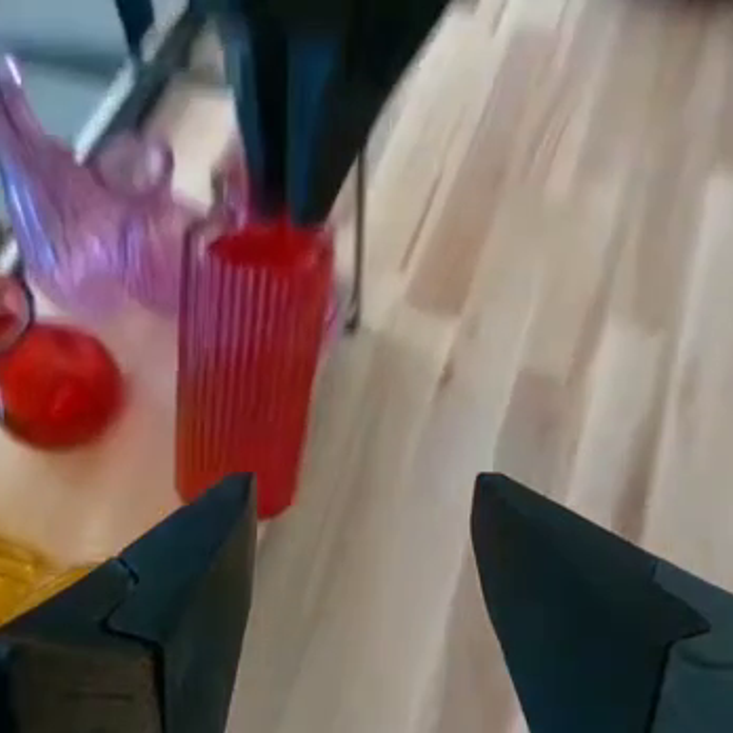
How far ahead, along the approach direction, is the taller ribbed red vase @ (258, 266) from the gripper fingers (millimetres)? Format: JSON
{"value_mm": 127}

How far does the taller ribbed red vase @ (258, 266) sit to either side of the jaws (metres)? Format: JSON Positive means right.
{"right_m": -0.028}

